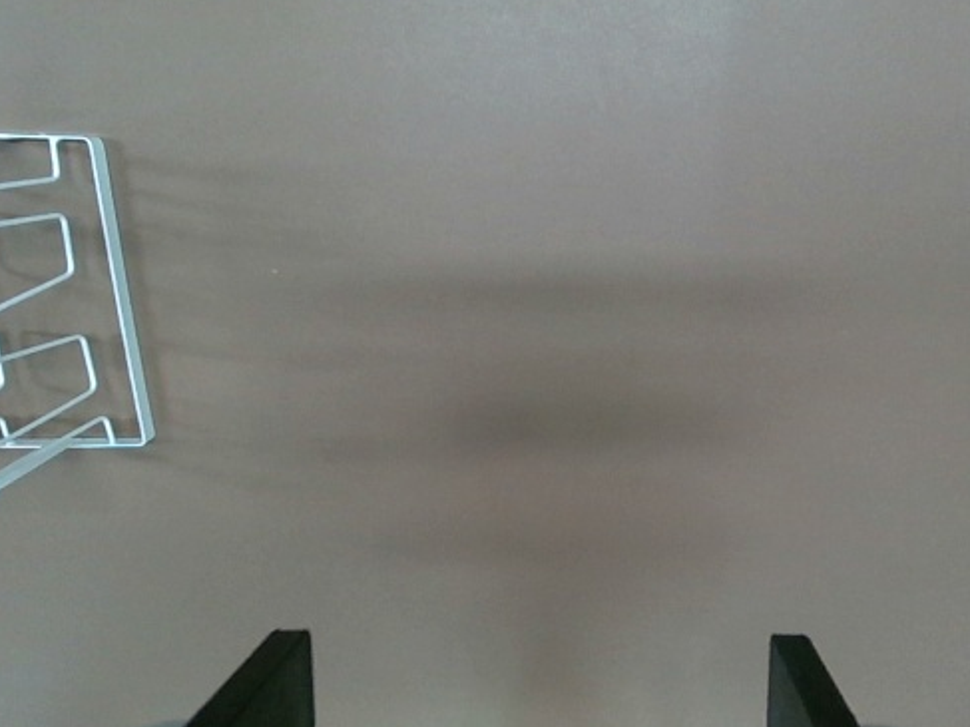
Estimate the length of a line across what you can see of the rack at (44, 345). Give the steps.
Physical size ≈ 23.5 cm
Edge pixels: (51, 134), (51, 459)
Size in the image = 459 - 134 = 325 px
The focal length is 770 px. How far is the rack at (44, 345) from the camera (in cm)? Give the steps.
Depth = focal length * physical size / size in the image = 770 * 23.5 / 325 = 55.7 cm
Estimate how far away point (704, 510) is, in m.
0.619
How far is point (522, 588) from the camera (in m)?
0.641
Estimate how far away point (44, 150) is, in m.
0.534
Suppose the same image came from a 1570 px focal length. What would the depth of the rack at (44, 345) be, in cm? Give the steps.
Depth = focal length * physical size / size in the image = 1570 * 23.5 / 325 = 113.5 cm
